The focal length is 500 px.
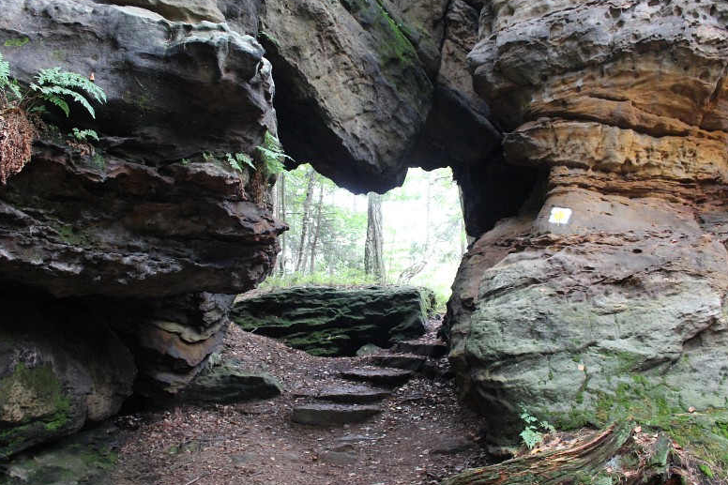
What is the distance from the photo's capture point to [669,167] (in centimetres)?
784

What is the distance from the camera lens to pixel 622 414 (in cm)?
578

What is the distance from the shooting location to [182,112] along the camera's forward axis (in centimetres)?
591

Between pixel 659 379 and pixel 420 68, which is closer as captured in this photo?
pixel 659 379

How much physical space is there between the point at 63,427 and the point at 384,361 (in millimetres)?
6736

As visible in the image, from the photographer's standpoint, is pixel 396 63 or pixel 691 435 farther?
pixel 396 63

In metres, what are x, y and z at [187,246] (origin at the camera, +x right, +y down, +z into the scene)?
(-2.32, 0.05, 6.63)

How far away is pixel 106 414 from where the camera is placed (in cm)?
721

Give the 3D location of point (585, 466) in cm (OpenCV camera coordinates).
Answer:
(213, 215, 484)

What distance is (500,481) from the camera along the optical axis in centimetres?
505

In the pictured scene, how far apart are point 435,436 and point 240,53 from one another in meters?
6.12

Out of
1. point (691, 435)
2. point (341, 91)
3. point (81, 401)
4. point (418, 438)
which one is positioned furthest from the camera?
point (341, 91)

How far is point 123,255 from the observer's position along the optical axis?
6.03 meters

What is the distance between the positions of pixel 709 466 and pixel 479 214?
324 inches

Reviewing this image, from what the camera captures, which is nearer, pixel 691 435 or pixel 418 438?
pixel 691 435

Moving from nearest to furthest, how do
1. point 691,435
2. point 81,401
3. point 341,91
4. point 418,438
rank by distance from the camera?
point 691,435 < point 81,401 < point 418,438 < point 341,91

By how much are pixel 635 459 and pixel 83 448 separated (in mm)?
6566

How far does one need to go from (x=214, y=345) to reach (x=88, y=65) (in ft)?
17.8

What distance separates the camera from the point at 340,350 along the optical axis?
1330cm

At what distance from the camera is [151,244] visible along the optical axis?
633cm

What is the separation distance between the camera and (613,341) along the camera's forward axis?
6279 mm

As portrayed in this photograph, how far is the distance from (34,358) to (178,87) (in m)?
3.68

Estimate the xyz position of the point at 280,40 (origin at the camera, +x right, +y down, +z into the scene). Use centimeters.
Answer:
(-157, -379, 942)
